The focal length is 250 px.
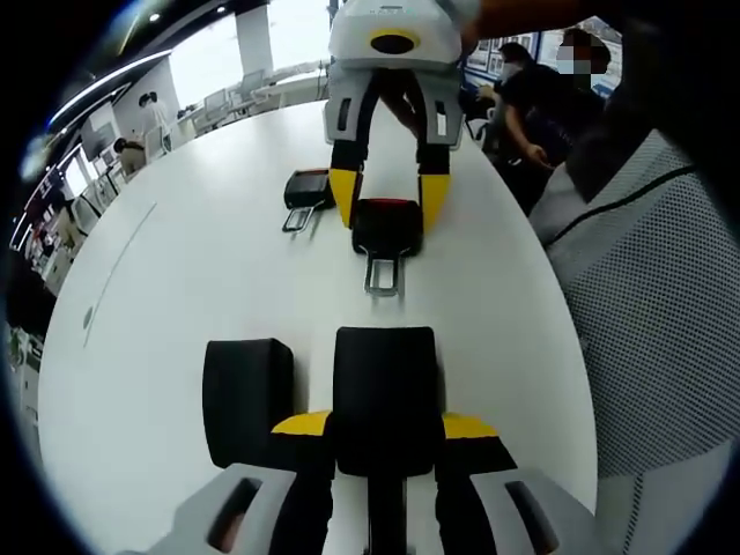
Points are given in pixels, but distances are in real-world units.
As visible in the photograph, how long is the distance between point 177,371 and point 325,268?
0.147 metres

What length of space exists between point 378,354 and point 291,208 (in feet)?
0.560

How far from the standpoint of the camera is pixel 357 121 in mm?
148

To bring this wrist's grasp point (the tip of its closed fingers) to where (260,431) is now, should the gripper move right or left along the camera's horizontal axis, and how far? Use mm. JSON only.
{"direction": "left", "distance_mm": 63}

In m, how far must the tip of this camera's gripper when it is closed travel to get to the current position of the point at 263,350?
0.072

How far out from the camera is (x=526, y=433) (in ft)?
0.385

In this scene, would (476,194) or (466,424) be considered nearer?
(466,424)

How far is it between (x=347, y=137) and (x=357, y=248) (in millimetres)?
87

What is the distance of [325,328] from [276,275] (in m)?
0.063

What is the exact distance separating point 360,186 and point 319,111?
42.0 centimetres

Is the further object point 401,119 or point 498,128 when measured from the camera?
point 498,128

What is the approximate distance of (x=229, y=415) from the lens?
0.098 m

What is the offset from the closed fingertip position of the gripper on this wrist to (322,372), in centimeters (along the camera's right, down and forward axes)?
(-4.0, -1.3, 2.5)

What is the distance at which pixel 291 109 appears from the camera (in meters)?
0.464

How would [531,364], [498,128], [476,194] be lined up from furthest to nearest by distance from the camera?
[498,128] > [476,194] > [531,364]

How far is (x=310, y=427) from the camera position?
0.287 ft

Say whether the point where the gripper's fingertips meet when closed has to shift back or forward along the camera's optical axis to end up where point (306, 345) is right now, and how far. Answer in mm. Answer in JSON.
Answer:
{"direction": "forward", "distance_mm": 34}

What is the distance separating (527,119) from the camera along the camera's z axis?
27.14 inches

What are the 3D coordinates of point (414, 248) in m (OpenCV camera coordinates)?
(0.026, -0.038, 0.190)

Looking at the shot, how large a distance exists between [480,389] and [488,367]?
1.6cm

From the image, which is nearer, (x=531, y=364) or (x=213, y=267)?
(x=531, y=364)

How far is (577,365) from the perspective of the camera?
0.137 m

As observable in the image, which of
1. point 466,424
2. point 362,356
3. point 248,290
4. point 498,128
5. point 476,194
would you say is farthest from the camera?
point 498,128

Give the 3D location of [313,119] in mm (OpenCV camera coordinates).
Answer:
(-136, -354, 385)

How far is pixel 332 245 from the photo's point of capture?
0.193 m

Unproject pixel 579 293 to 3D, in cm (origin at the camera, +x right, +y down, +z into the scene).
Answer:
(17.9, -0.3, 17.0)

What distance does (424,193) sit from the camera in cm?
17.1
